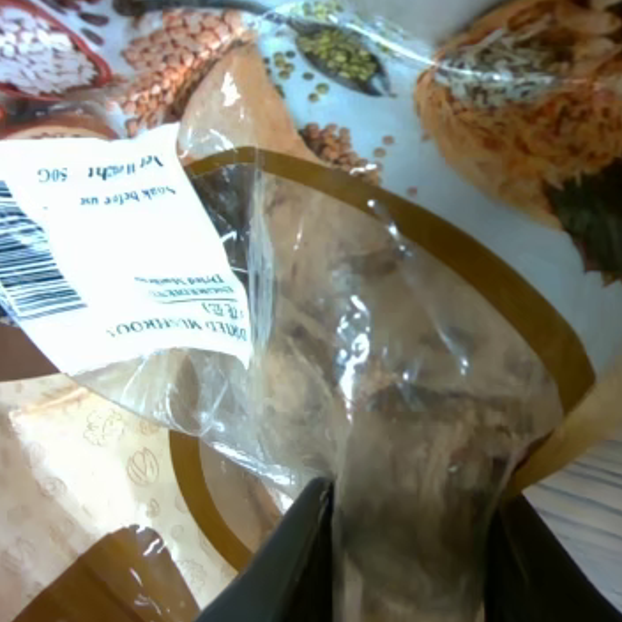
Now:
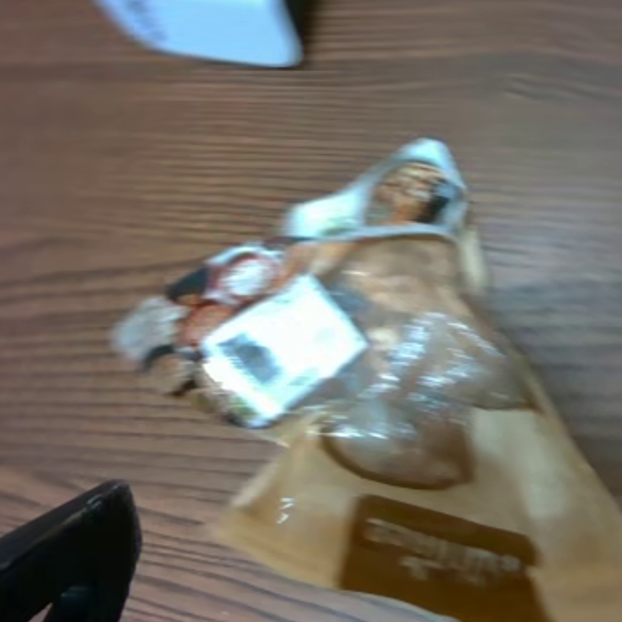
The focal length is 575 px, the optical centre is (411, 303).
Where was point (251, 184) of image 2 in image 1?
out of view
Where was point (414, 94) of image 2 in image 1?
out of view
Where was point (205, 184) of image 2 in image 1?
out of view
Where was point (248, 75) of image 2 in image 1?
out of view
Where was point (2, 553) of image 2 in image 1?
on the gripper
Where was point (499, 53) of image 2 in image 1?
out of view
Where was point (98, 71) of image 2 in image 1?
out of view
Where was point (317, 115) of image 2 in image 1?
out of view
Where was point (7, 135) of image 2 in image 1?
out of view
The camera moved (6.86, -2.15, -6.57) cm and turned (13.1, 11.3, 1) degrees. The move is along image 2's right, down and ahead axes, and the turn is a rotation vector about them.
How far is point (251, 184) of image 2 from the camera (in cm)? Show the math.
In image 1: out of view, so can't triangulate
Depth by eye ~ 27.6 cm
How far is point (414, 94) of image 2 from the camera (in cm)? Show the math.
In image 1: out of view, so can't triangulate
Depth by eye ~ 26.6 cm
